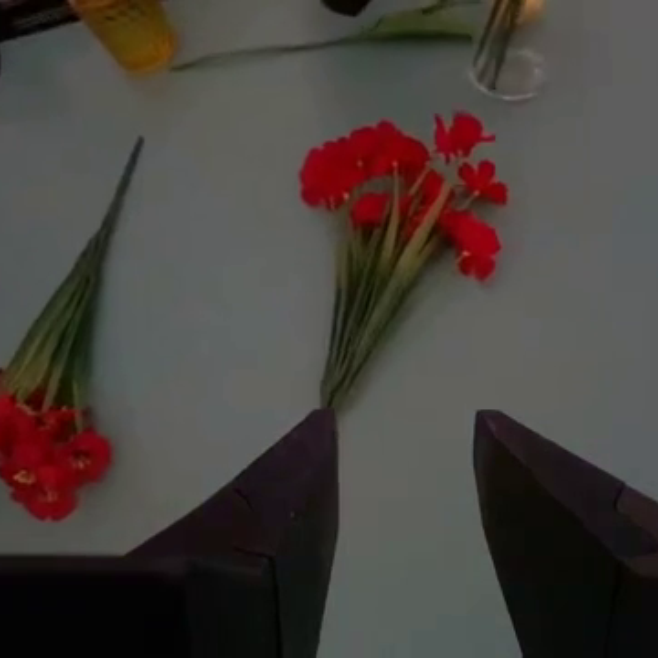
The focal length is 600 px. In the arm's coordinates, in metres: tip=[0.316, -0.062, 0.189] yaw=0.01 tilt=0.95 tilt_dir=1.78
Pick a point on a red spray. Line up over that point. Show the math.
Red spray: pixel (395, 183)
Where the gripper would land: (491, 593)
Offset right in the image ≈ -0.027 m
Offset up in the image ≈ 0.223 m
Image right, in the arm's axes = (cos(yaw), sin(yaw)) = (cos(0.01), sin(0.01)) = (1.000, 0.010)
Image up, in the arm's axes = (-sin(yaw), cos(yaw)) = (-0.010, 1.000)
Move = offset right × image right + offset up × image up = -0.027 × (1.000, 0.010) + 0.223 × (-0.010, 1.000) = (-0.029, 0.223) m
New position = tip + move = (0.316, -0.062) + (-0.029, 0.223) = (0.287, 0.161) m
Length of the move = √((-0.029)² + 0.223²) = 0.225 m
Lined up before the move (within 0.02 m)? 0.225 ≥ 0.02, so no
